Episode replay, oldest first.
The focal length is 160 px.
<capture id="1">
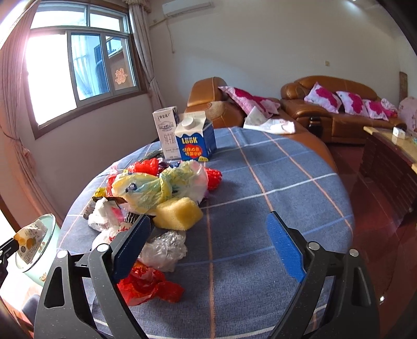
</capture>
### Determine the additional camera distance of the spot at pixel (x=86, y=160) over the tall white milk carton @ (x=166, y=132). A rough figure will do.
83 centimeters.

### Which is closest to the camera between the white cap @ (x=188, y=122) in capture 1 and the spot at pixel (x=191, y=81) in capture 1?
The white cap @ (x=188, y=122) in capture 1.

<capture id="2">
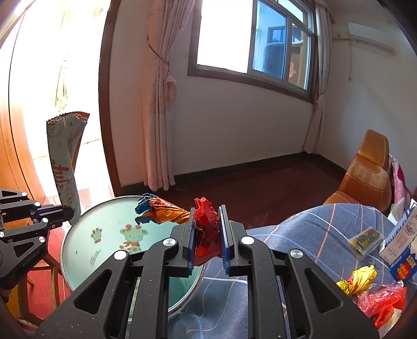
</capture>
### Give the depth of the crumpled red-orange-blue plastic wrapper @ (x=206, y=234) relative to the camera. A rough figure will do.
11 centimeters.

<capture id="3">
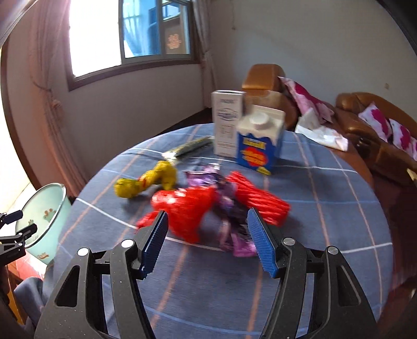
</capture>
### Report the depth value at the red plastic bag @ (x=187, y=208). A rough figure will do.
16 centimeters.

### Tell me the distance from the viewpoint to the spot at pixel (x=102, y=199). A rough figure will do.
23 centimeters.

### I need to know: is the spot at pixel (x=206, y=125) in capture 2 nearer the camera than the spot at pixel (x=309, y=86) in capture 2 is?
Yes.

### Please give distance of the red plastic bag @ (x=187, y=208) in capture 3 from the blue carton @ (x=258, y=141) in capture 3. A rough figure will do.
17 centimeters.

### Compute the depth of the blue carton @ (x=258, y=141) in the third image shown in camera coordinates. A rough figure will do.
25 centimeters.

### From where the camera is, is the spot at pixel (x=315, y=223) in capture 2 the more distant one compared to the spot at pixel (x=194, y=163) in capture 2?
No.

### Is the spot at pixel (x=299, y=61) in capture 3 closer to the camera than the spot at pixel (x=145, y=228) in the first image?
No.

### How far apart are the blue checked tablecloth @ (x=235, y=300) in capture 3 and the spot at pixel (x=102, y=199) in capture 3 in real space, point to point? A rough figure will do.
25 centimeters.

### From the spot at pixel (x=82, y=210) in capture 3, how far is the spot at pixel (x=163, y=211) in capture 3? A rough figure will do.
21 centimeters.

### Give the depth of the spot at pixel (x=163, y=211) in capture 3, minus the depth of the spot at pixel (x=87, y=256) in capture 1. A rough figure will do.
5 centimeters.

